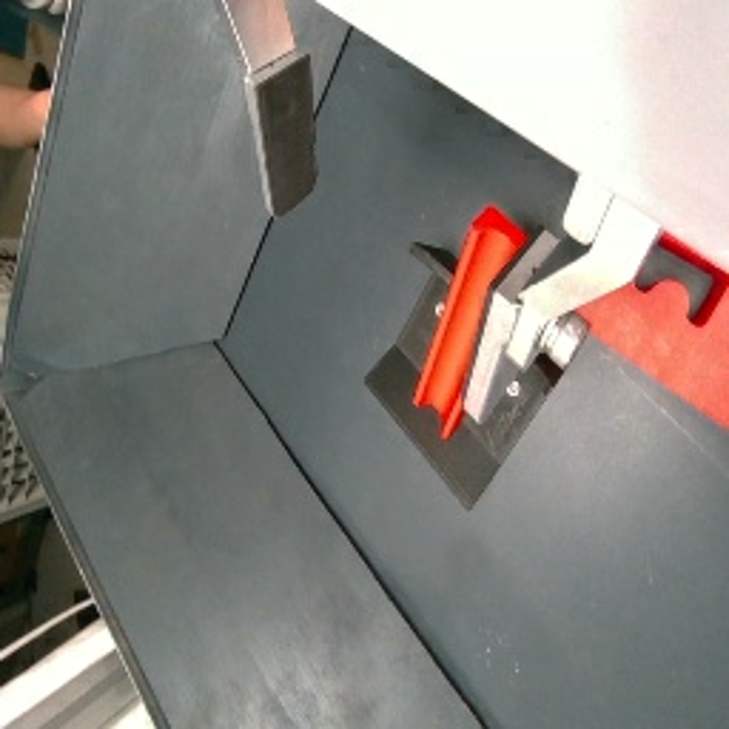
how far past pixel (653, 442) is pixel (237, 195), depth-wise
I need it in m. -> 0.134m
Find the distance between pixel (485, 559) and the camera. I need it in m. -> 0.382m
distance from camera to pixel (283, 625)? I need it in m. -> 0.413m
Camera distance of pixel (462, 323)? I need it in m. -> 0.307m
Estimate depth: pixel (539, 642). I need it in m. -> 0.364m
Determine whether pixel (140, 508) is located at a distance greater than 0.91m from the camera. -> No
